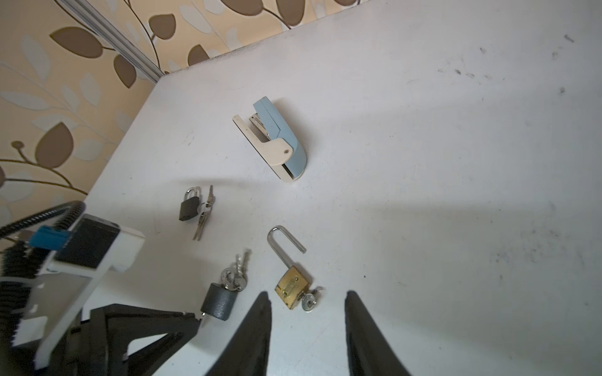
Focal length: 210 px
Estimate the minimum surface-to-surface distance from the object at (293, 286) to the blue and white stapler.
Roughly 5.3 centimetres
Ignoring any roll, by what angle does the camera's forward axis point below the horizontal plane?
Roughly 53°
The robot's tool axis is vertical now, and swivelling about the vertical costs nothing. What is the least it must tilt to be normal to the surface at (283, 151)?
Roughly 7°
